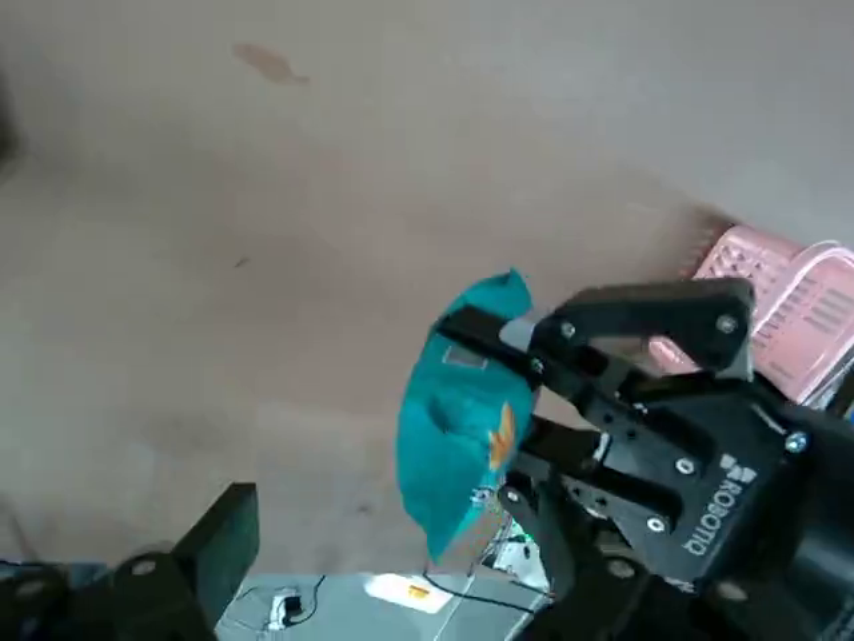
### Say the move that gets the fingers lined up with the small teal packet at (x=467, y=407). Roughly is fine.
2cm to the right, then 2cm up

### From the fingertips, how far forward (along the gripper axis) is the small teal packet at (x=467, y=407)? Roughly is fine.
2cm

